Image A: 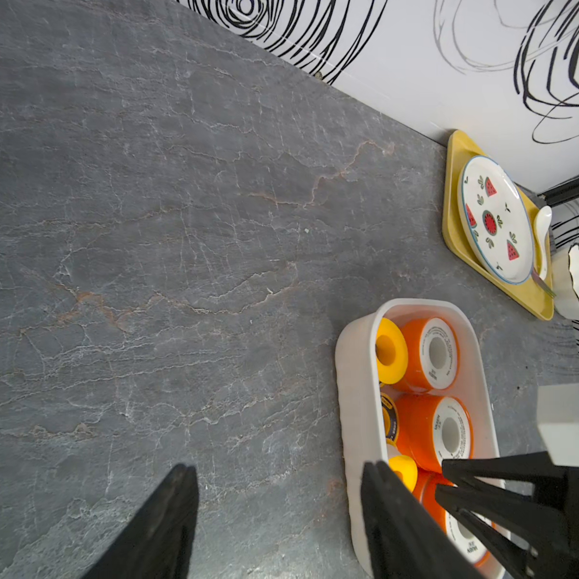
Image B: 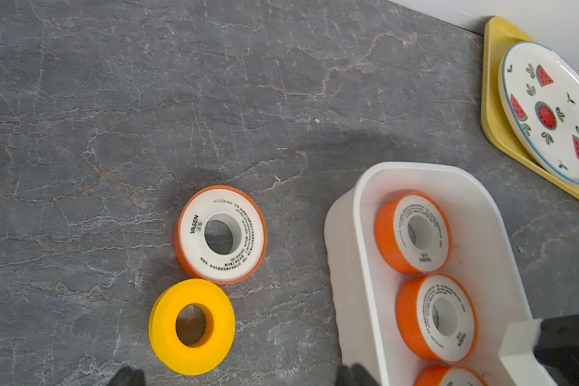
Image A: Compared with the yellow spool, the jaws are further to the left in the image.
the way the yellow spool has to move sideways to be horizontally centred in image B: right.
